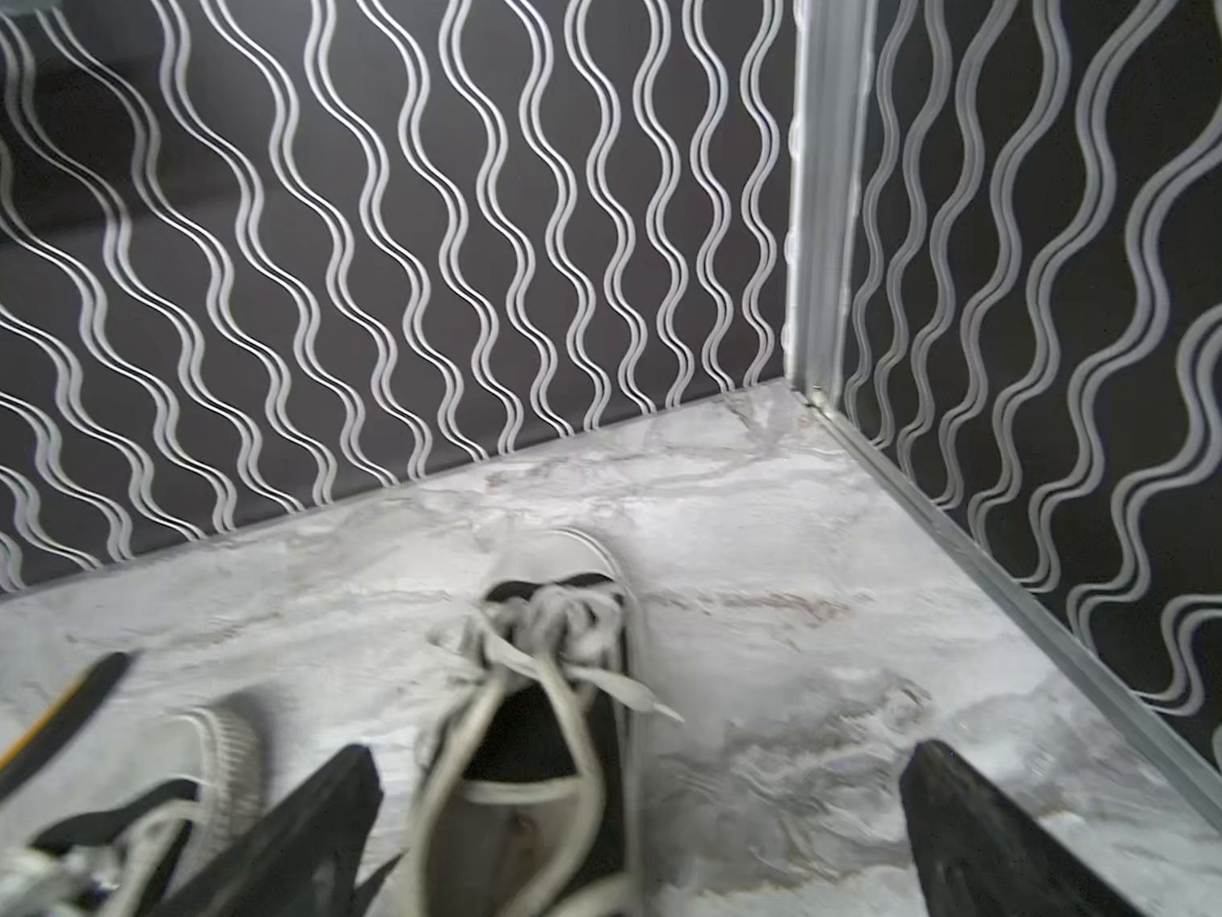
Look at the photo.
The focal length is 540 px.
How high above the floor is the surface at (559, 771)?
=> 60 millimetres
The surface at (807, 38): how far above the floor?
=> 241 millimetres
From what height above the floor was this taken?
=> 266 millimetres
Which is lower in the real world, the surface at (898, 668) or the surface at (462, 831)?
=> the surface at (898, 668)
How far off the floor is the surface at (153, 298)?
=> 164 millimetres
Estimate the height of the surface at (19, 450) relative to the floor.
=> 86 millimetres
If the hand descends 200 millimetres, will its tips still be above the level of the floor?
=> no
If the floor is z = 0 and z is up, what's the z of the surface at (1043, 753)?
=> 0 millimetres
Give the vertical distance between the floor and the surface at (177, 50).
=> 285 millimetres
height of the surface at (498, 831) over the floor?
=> 56 millimetres
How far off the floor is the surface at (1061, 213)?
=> 174 millimetres
